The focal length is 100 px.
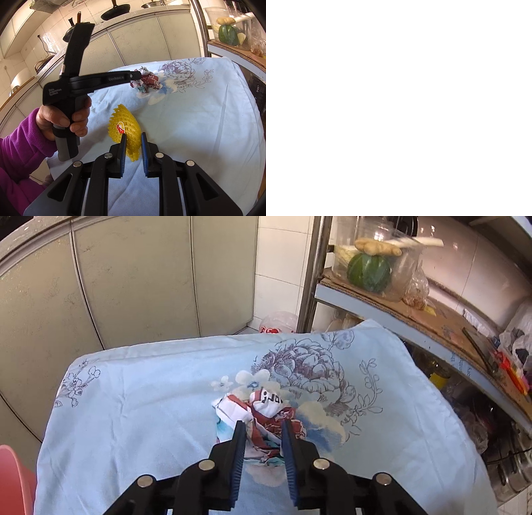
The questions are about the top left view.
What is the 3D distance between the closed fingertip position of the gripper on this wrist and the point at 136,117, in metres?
0.071

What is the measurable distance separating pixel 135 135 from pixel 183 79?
0.185m

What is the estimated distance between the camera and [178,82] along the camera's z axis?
0.715 feet

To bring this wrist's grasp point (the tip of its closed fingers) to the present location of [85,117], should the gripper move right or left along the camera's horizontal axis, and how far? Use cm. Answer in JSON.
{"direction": "left", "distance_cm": 7.3}

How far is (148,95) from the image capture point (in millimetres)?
230

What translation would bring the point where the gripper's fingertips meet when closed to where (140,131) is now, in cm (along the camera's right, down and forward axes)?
(0.7, -0.9, 0.0)

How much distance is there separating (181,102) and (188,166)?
137 millimetres

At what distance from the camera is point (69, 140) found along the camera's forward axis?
13.4cm

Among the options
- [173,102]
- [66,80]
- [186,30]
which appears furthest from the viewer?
[186,30]

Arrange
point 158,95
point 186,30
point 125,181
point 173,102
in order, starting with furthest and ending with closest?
point 186,30 → point 158,95 → point 173,102 → point 125,181

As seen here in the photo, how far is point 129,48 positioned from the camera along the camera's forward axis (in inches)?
26.58

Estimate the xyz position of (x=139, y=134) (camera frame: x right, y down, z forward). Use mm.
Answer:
(8, 31, 125)

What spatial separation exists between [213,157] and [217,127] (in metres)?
0.048

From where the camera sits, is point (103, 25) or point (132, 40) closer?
point (103, 25)

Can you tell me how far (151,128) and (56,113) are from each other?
14.1 cm

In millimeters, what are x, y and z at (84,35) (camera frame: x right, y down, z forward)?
(-63, -96, 95)

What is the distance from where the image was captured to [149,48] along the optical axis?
698 millimetres

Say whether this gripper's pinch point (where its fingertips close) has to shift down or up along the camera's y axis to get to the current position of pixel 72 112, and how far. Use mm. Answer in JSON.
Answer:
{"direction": "up", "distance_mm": 33}

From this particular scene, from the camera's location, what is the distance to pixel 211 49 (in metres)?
0.280

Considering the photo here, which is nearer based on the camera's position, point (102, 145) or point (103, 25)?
point (102, 145)

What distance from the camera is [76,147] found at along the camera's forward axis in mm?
145

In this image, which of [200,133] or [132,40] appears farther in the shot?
[132,40]

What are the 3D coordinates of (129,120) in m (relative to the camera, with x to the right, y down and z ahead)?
(-0.006, 0.014, 0.139)

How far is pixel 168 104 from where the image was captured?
18.7 cm

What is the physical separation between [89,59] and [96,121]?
643 mm

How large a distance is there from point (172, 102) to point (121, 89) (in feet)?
0.546

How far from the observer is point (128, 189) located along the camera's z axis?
10.4 centimetres
